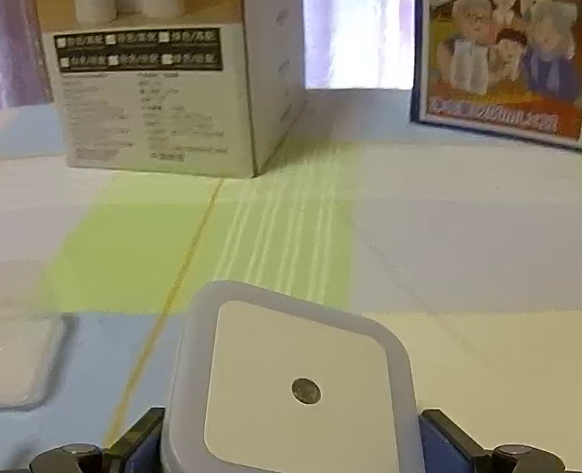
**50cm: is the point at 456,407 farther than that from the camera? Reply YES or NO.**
NO

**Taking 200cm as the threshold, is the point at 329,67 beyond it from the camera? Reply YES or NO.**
NO

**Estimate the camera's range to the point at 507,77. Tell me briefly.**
36.2cm or so.

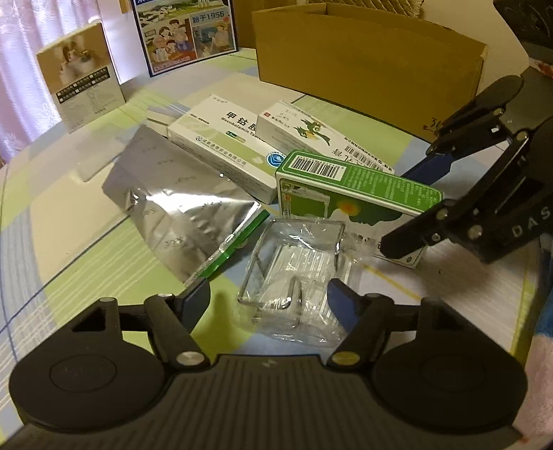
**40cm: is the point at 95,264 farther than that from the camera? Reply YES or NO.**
NO

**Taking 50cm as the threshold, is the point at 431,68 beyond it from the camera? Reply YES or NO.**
NO

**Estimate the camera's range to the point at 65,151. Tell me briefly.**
32.8cm or so.

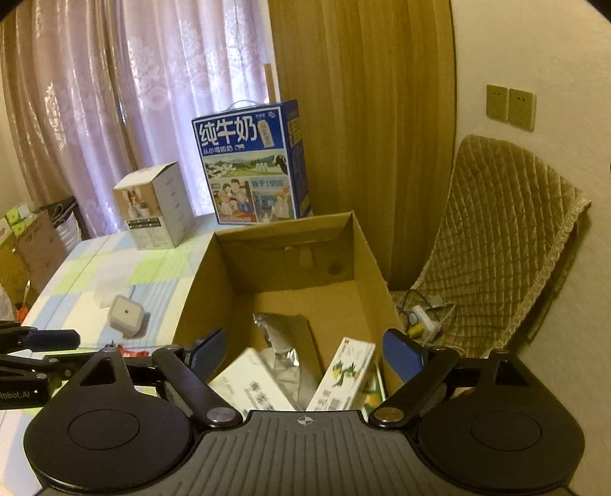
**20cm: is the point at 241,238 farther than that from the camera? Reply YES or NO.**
YES

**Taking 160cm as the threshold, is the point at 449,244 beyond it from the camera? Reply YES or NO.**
NO

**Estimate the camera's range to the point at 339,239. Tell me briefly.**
42.2cm or so.

